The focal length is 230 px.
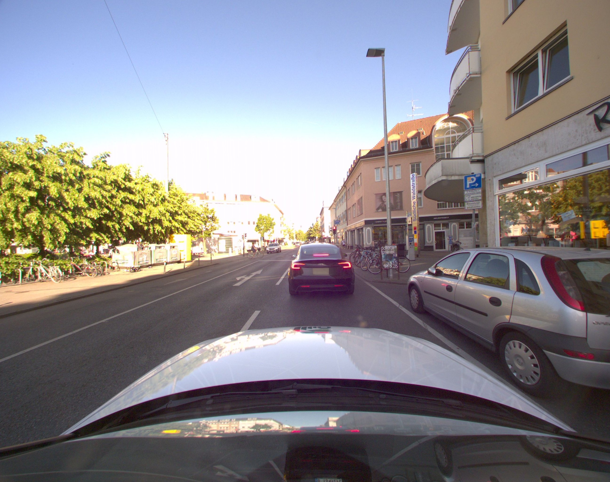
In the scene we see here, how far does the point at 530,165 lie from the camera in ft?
22.6

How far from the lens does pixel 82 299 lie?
286 inches

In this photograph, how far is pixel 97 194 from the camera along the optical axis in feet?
39.4

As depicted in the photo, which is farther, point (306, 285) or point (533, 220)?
point (533, 220)

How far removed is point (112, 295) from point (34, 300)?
6.42 feet

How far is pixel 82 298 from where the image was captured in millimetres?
7727

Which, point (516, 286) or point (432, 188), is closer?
point (516, 286)

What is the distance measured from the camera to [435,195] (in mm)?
12255

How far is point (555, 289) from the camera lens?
212 cm

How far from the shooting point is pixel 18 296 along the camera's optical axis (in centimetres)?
767

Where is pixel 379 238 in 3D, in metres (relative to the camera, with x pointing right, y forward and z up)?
(10.03, 32.36, 0.22)

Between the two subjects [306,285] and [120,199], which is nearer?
[306,285]

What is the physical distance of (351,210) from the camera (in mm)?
35755

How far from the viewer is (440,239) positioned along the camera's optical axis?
93.9ft

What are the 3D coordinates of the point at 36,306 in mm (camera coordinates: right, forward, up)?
(-7725, 6463, -1863)

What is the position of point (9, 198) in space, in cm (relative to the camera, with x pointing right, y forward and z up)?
(-1235, 939, 165)

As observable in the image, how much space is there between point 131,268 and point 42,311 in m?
8.75

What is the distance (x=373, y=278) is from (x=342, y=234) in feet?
126

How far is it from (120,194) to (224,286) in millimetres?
11474

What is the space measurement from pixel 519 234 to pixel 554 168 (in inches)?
129

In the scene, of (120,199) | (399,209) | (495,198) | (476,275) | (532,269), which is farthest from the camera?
(399,209)

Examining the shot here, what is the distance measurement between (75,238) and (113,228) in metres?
2.73

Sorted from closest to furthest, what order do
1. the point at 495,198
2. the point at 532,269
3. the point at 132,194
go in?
the point at 532,269 < the point at 495,198 < the point at 132,194
